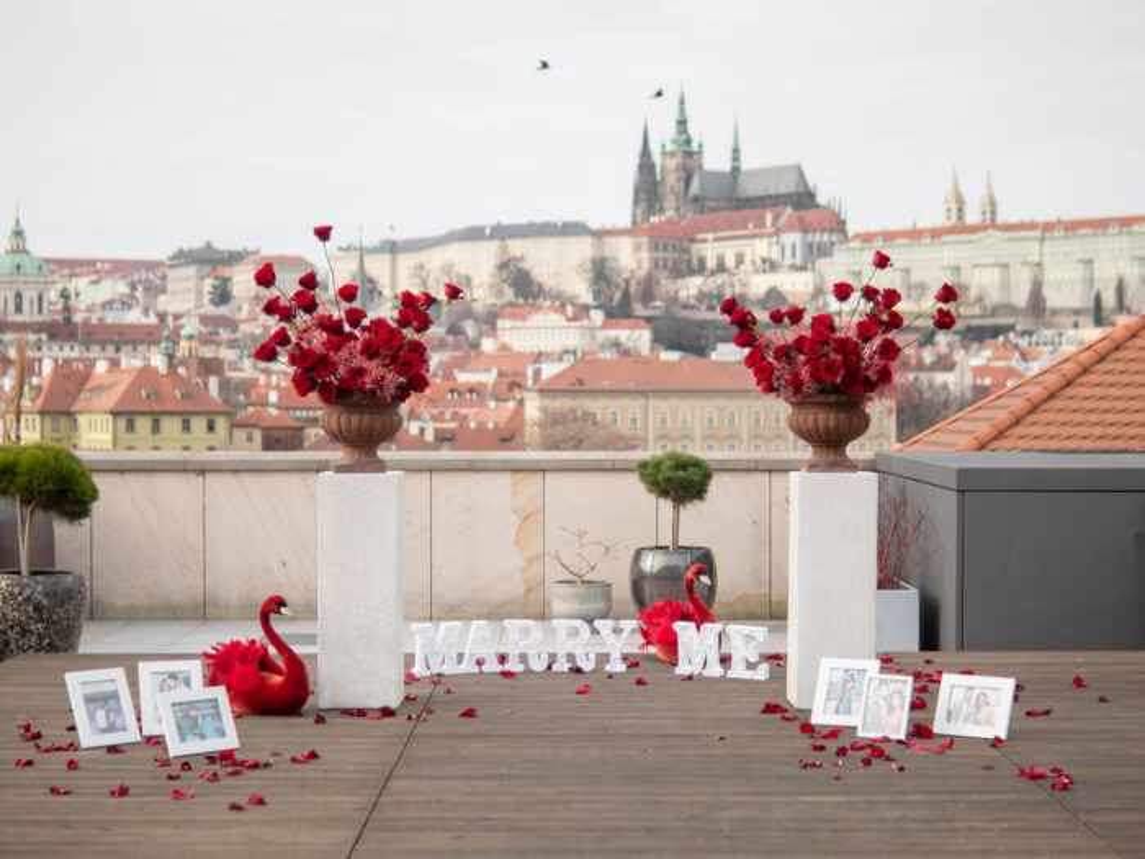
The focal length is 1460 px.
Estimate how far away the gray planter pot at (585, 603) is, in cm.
850.8
